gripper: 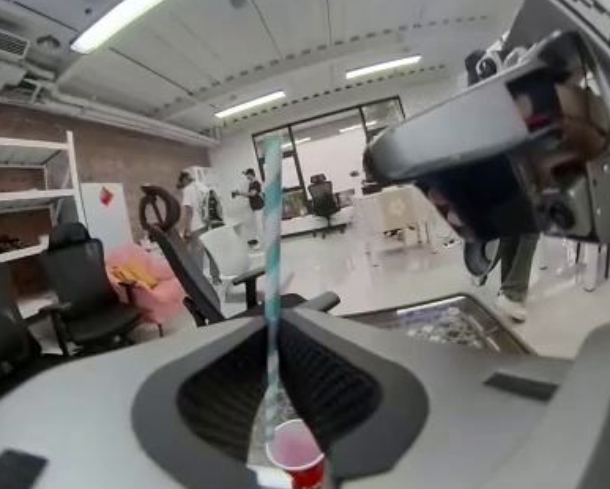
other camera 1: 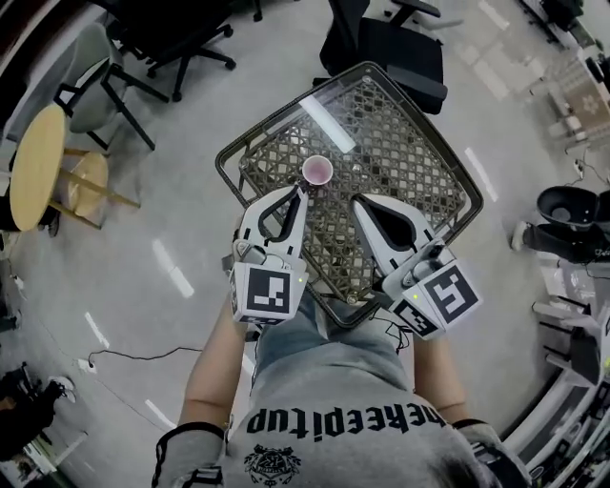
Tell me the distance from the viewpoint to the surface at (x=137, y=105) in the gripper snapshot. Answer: Around 2.31 meters.
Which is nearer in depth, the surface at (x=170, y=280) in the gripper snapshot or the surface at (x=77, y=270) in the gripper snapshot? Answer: The surface at (x=77, y=270) in the gripper snapshot.
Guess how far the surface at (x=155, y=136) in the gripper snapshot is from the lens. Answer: Around 2.91 meters.
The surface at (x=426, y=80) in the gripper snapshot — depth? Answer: Around 3.62 meters.
